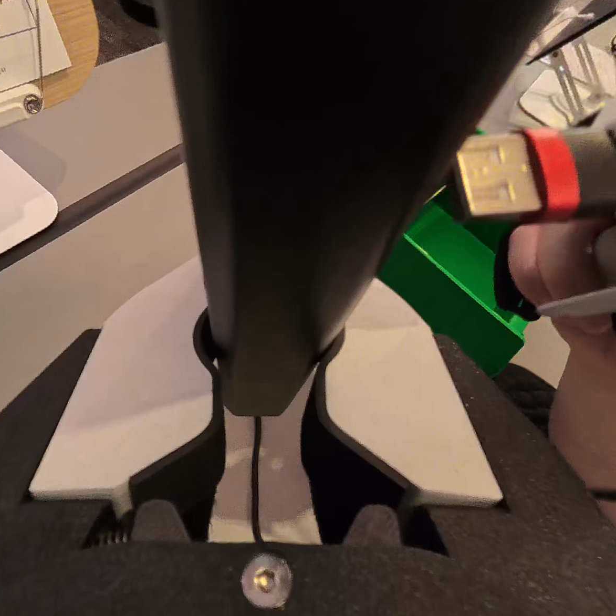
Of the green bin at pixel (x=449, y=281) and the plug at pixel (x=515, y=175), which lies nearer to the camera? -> plug
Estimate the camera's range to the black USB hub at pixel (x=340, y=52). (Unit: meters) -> 0.030
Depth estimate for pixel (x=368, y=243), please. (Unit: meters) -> 0.051
